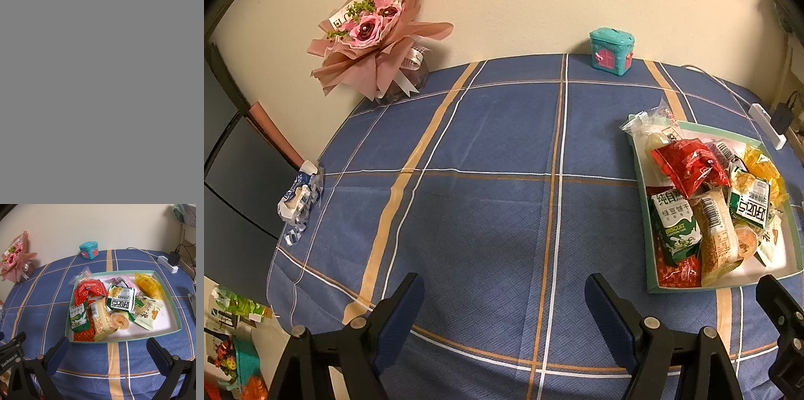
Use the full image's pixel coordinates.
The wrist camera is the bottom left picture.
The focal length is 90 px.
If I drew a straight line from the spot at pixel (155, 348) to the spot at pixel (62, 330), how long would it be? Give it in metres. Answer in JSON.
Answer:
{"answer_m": 0.237}
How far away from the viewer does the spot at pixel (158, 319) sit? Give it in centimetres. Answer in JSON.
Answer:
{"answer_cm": 20.6}
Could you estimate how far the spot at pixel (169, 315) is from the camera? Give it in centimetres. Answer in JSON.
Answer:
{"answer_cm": 20.5}
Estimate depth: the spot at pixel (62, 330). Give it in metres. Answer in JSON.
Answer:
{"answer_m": 0.242}
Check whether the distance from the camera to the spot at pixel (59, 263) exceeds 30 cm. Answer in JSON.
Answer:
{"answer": true}
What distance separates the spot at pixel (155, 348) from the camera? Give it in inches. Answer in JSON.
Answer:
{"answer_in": 2.8}
